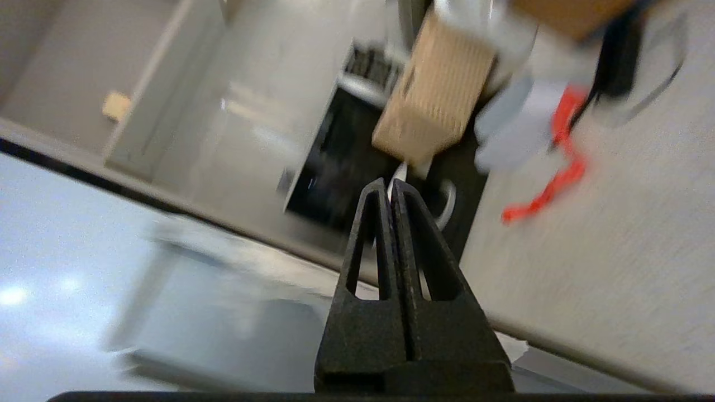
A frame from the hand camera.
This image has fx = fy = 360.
Input: depth from camera for pixel 591,362
Output: From the viewpoint of this photo, pixel 591,362 is 30.2 centimetres away.
Input: For this image, is pixel 616,374 less than 60 centimetres away from the camera? Yes or no?
Output: yes
Input: How far away from the viewer does pixel 622,19 sit?
Output: The camera is separated from pixel 622,19 by 39.8 centimetres.
